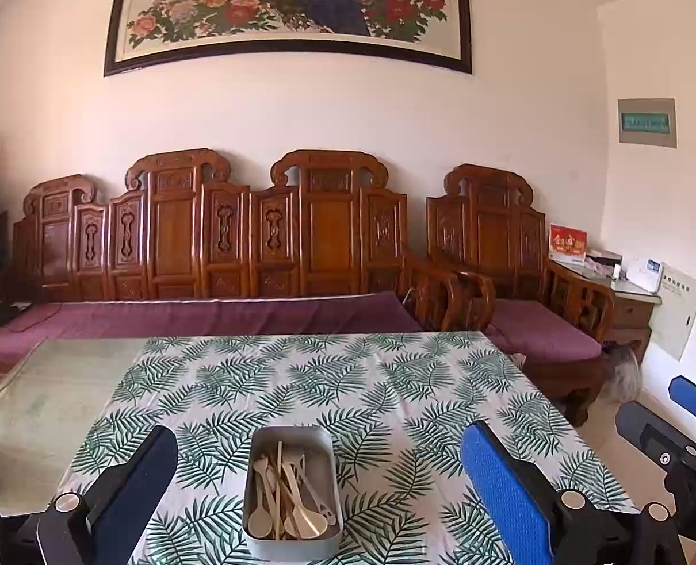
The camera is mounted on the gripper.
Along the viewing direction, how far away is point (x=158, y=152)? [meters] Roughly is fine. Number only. 1.43
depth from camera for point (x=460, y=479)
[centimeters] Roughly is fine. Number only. 48
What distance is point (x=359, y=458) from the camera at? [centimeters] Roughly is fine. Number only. 52
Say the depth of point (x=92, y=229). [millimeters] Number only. 1395
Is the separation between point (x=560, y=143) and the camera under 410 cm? Yes.
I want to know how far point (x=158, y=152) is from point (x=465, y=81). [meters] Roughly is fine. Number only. 1.53
